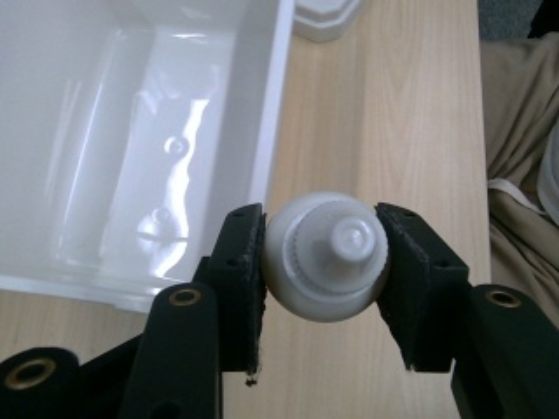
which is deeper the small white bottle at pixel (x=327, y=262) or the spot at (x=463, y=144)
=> The spot at (x=463, y=144) is deeper.
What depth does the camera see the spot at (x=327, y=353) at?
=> Around 269 mm.
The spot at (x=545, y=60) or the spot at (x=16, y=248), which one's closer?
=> It looks like the spot at (x=16, y=248) is nearer.
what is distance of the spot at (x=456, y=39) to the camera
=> Somewhere near 322 mm.
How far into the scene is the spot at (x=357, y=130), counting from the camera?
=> I'd say 306 mm.
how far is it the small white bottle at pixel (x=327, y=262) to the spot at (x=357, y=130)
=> 245 mm
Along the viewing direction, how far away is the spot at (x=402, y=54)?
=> About 321 mm from the camera.
